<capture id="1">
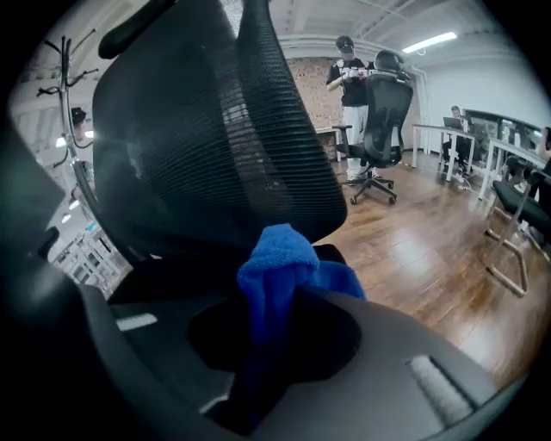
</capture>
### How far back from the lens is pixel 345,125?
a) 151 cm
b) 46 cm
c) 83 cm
c

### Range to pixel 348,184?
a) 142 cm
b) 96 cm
a

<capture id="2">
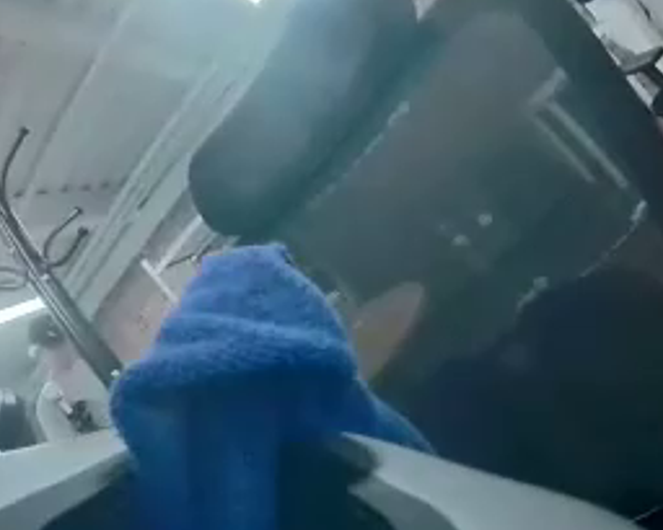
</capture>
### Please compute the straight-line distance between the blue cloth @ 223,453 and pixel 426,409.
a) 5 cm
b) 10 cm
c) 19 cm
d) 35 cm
d

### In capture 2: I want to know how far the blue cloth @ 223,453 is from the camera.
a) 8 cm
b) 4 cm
a

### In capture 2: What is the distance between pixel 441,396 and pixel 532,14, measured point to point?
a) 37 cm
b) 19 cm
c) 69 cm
a

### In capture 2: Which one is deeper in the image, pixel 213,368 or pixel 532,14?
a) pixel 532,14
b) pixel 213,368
a

